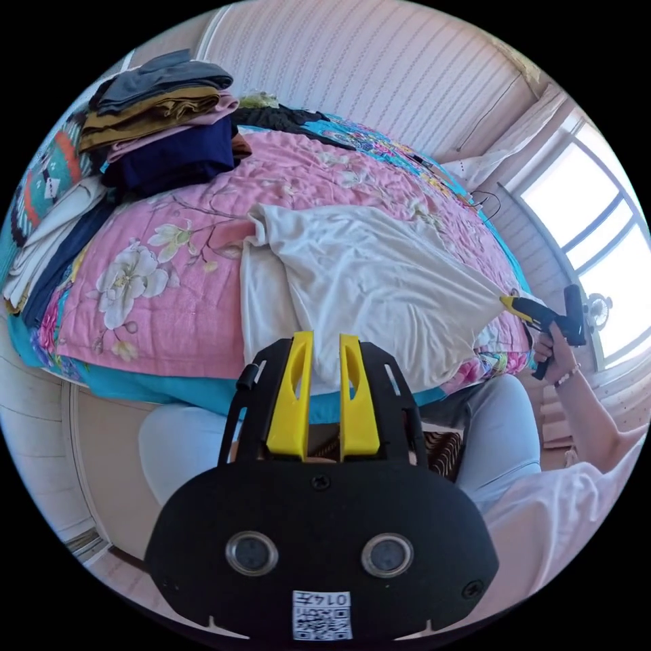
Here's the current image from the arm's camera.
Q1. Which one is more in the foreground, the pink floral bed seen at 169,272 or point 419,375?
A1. The pink floral bed seen at 169,272

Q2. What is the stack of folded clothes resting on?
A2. The bed

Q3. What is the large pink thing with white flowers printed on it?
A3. It is a quilted cover spread over a bed.

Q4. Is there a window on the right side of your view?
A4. Yes, there is a bright window on the right.

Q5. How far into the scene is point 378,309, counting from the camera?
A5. Around 28 cm

